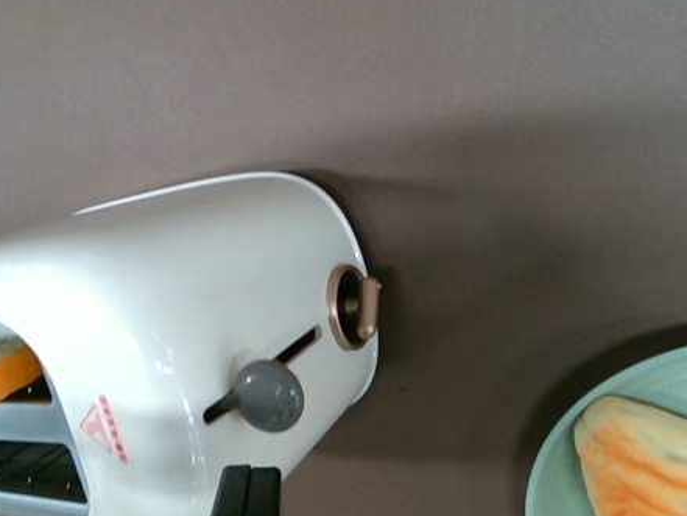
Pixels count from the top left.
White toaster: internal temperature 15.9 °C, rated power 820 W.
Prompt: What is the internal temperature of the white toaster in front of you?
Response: 15.9 °C

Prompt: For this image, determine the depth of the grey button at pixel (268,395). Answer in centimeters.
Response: Close to 18cm.

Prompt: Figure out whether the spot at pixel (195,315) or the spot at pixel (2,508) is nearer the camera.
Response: The spot at pixel (195,315) is closer.

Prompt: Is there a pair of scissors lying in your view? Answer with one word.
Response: No

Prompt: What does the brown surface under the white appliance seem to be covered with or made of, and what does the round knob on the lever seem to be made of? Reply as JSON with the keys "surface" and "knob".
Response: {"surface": "smooth matte material, possibly laminate", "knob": "plastic"}

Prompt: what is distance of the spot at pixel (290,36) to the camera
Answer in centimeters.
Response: Maybe 30cm.

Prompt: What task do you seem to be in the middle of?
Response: You seem to be using a toaster to toast bread.

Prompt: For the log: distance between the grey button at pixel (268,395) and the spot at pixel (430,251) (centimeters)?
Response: 14cm

